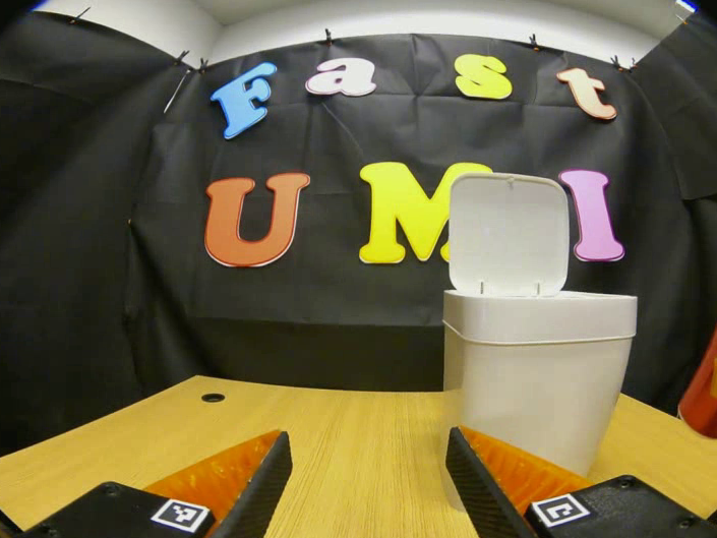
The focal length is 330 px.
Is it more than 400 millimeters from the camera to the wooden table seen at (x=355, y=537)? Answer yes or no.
No.

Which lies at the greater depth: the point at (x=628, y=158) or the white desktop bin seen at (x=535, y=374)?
point at (x=628, y=158)

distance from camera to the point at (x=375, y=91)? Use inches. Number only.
32

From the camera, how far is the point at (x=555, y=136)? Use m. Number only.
0.73

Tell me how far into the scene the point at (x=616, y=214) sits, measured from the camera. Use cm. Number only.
67

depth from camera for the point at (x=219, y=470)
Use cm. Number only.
9

